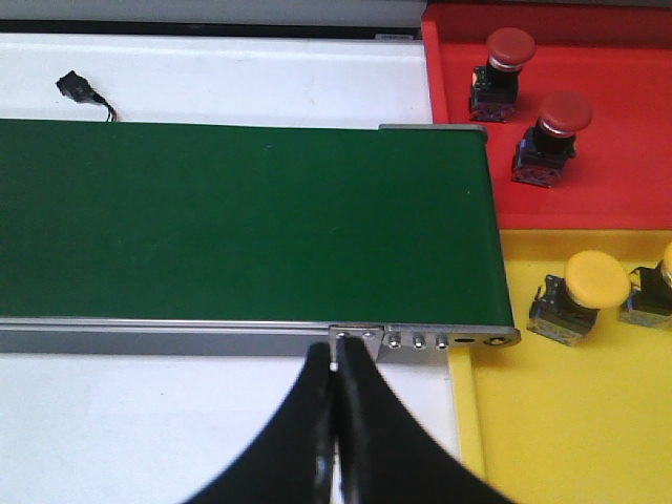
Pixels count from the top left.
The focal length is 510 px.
**Suppose the image is mirrored top-to-bottom; is the red button at (511, 46) then positioned lower in it than the yellow button at (595, 278)?
(a) yes (b) no**
a

**Sweeping your gaze up the frame from its lower edge, which would you notice first, the red button at (511, 46) or the yellow button at (595, 278)?
(a) the yellow button (b) the red button**
a

